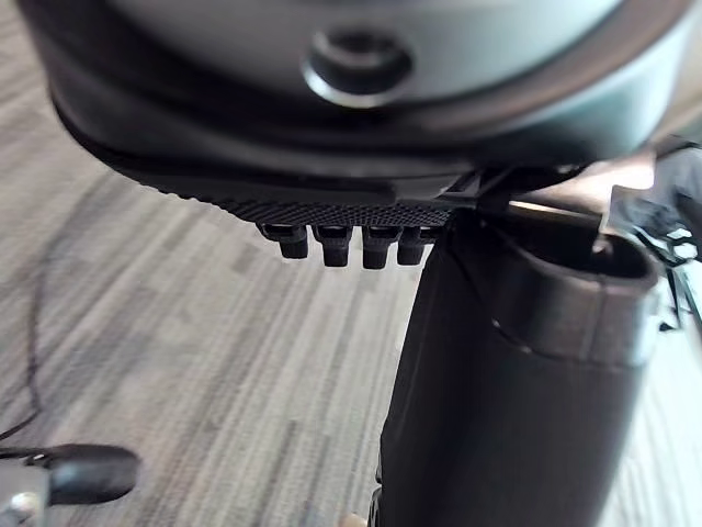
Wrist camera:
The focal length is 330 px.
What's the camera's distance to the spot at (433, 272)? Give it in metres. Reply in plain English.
In camera coordinates, the spot at (433, 272) has a depth of 0.07 m.
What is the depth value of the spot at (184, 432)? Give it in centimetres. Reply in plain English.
The camera sees the spot at (184, 432) at a depth of 52 cm.
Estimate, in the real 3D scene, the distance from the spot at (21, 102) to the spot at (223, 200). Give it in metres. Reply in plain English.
The straight-line distance between the spot at (21, 102) and the spot at (223, 200) is 0.81 m.
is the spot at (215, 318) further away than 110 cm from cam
No.
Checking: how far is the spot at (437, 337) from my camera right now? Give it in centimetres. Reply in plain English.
From where the picture was taken, the spot at (437, 337) is about 7 cm away.
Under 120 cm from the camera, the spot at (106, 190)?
Yes.
